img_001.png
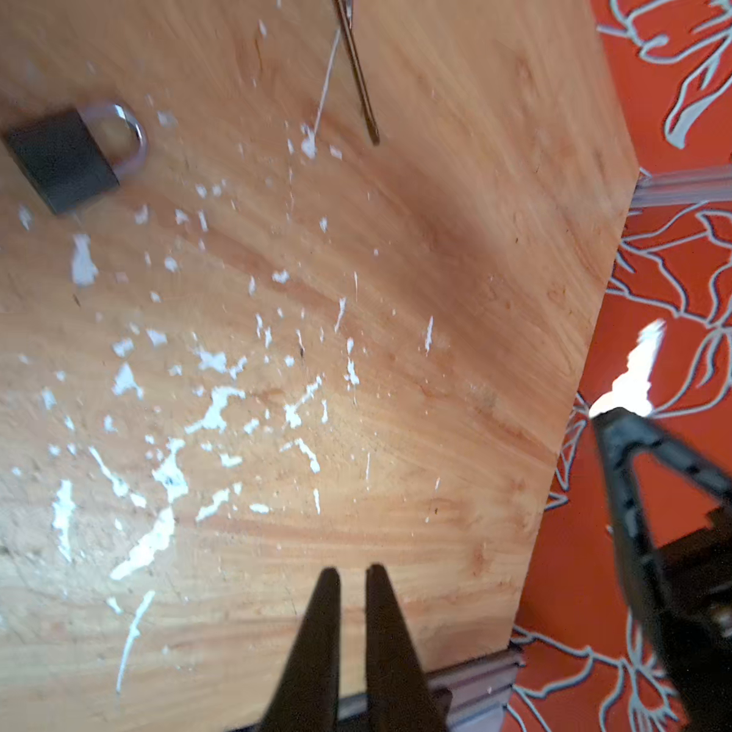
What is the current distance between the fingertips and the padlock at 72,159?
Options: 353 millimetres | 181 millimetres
181 millimetres
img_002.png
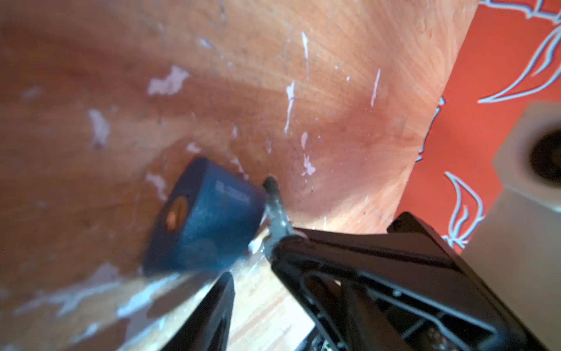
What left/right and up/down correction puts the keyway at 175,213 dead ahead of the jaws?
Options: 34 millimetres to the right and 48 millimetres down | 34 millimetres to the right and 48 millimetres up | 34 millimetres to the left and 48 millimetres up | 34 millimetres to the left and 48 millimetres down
34 millimetres to the left and 48 millimetres up
